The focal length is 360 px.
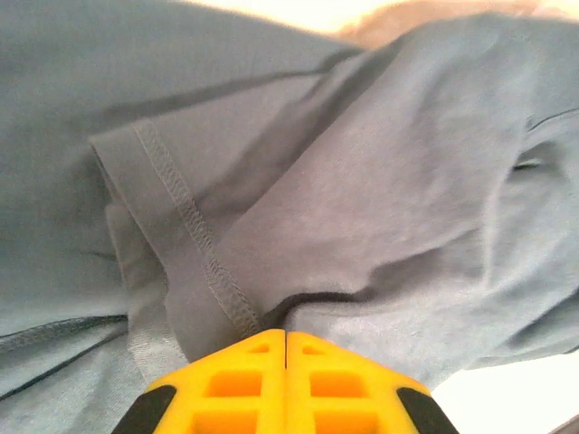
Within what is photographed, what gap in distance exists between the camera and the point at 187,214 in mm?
125

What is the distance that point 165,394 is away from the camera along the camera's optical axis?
6.2 cm

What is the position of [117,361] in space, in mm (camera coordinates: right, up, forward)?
(-62, -52, 131)

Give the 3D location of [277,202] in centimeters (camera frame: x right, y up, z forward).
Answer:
(-0.2, 0.6, 12.2)

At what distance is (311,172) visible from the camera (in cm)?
12.4

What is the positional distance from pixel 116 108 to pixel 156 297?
0.258 ft

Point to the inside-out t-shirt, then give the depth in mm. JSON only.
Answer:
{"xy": [389, 181], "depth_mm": 131}

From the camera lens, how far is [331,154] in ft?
0.415

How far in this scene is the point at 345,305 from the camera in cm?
12.5

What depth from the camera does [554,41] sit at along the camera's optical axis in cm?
19.5

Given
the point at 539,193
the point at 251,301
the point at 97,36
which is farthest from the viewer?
the point at 539,193

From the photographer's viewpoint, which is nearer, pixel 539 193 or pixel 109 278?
pixel 109 278

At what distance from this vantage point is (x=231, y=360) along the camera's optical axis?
0.243 feet

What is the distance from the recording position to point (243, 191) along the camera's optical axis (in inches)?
5.28

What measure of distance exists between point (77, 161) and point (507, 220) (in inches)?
7.22

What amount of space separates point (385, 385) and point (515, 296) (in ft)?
0.453

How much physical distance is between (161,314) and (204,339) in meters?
0.024

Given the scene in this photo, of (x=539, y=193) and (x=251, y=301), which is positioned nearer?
(x=251, y=301)
